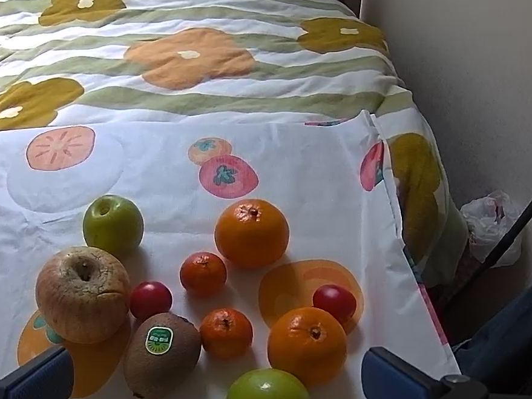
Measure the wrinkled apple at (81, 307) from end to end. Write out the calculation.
Physical size ~ 7.3 cm
Endpoints: (79, 344), (85, 246)
Apparent size = sqrt((85 - 79)**2 + (344 - 246)**2) = 98 px
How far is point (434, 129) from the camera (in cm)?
106.8
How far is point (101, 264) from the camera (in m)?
0.323
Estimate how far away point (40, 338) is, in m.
0.341
